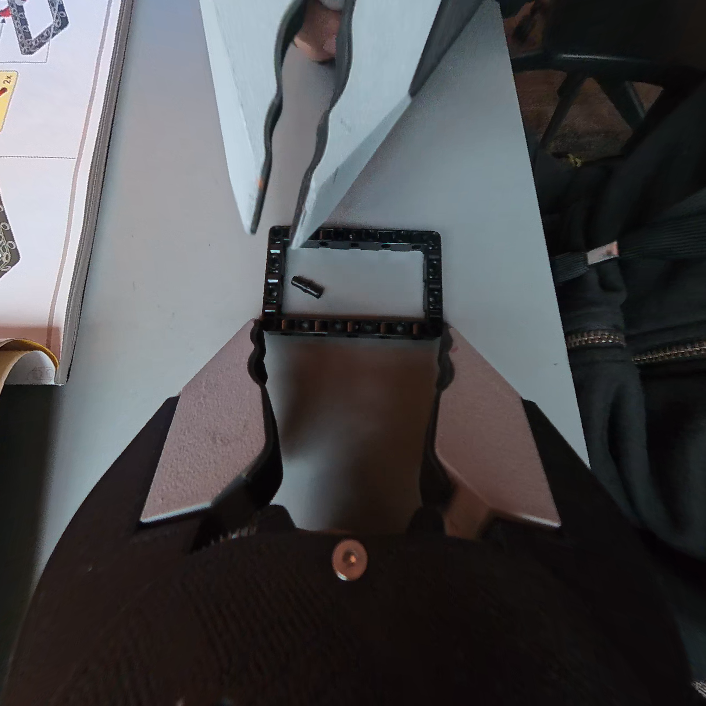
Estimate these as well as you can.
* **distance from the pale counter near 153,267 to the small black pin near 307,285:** 8.2 centimetres
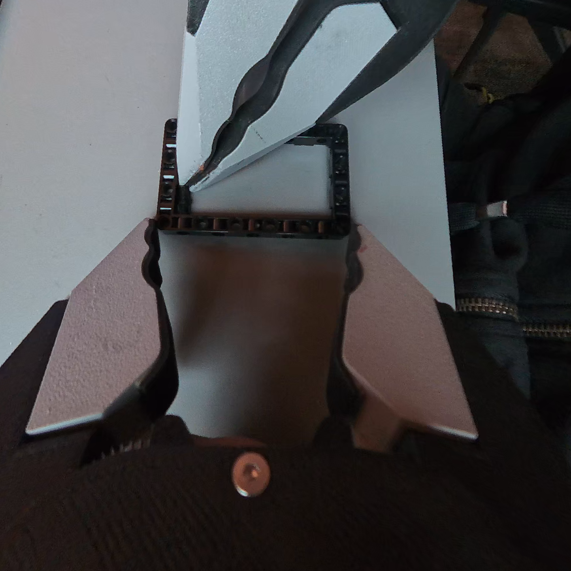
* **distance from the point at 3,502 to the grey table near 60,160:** 14.3 centimetres
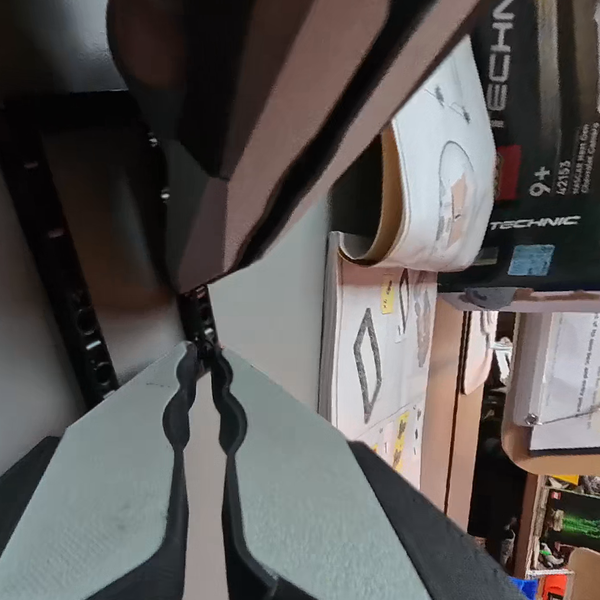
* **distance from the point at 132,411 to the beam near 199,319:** 6.9 centimetres
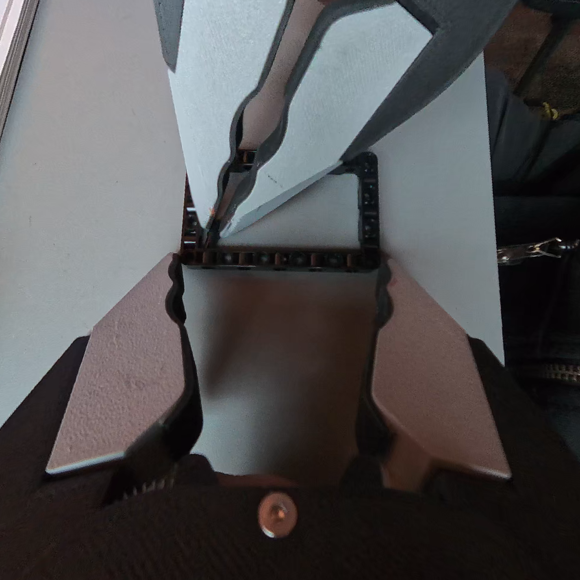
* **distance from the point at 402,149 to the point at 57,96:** 17.5 centimetres
